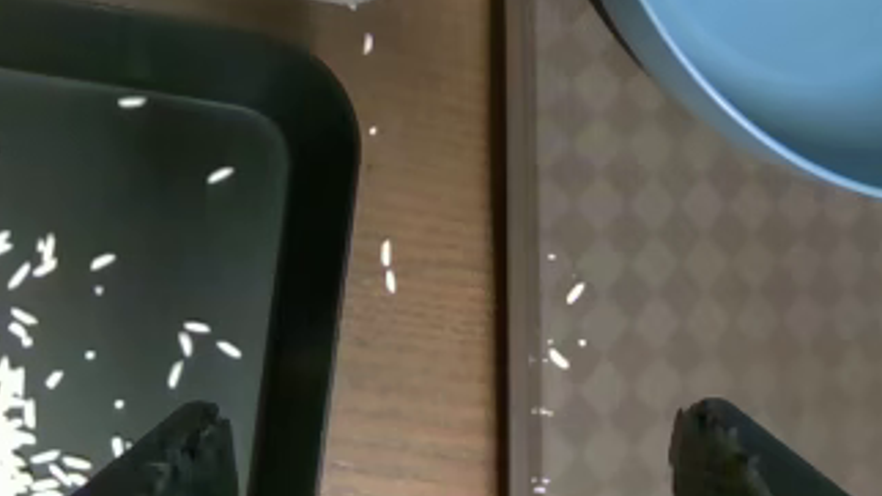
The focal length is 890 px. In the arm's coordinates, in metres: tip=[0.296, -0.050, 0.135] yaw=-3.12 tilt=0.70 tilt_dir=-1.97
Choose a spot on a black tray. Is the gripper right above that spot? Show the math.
Black tray: pixel (231, 250)
Going straight down, the gripper lands at: (259, 355)
Offset right in the picture ≈ -0.008 m
Offset up in the picture ≈ 0.027 m
Picture right, in the arm's axes = (cos(yaw), sin(yaw)) = (cos(-3.12), sin(-3.12)) = (-1.000, -0.022)
Picture up, in the arm's axes = (-sin(yaw), cos(yaw)) = (0.022, -1.000)
Move = offset right · picture right + offset up · picture up = -0.008 · (-1.000, -0.022) + 0.027 · (0.022, -1.000) = (0.009, -0.027) m
New position = tip + move = (0.296, -0.050) + (0.009, -0.027) = (0.305, -0.077) m
Distance to move = √(0.009² + (-0.027)²) = 0.028 m
Lined up (within 0.02 m)? 0.028 ≥ 0.02, so no
